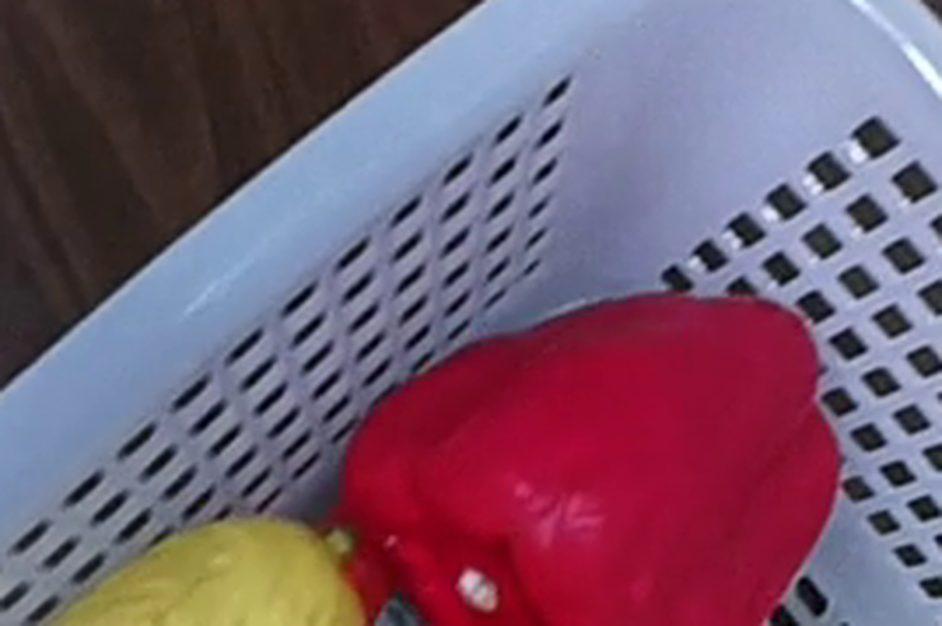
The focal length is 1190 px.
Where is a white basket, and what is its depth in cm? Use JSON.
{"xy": [705, 99], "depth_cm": 19.9}
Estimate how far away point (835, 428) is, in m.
0.238
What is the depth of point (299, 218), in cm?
16.1
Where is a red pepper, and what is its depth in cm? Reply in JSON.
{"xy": [597, 498], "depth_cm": 18.2}
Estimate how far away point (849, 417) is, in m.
0.234
